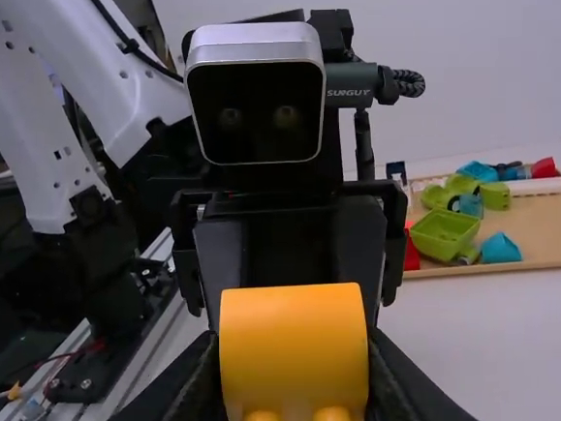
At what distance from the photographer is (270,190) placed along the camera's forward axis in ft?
0.535

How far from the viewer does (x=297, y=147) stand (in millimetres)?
132

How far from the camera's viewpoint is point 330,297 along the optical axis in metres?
0.086

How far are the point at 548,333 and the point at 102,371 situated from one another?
0.438 m

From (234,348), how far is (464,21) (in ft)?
2.386

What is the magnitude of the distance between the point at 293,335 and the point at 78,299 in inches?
14.92

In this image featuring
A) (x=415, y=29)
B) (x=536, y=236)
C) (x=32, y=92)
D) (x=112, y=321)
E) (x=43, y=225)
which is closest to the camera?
(x=32, y=92)

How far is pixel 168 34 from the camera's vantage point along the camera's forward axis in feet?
2.449

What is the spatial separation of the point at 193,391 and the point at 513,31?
30.14 inches

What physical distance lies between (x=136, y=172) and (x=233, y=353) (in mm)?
205

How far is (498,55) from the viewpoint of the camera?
0.645 meters

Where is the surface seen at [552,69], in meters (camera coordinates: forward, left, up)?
(0.637, -0.470, 0.244)

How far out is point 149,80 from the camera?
25.4 centimetres

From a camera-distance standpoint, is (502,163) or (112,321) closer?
(112,321)

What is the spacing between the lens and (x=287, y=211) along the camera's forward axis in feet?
0.468

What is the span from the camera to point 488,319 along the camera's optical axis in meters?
0.377

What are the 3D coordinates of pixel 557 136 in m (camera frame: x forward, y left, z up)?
(0.686, -0.515, 0.137)

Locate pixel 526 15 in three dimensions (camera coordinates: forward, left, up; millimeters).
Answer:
(609, -406, 322)

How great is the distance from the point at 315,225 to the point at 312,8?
647mm

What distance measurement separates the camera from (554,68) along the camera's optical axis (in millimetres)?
636

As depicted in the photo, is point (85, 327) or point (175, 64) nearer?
point (85, 327)

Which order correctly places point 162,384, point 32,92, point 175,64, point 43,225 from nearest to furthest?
1. point 162,384
2. point 32,92
3. point 43,225
4. point 175,64

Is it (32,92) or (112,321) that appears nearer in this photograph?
(32,92)
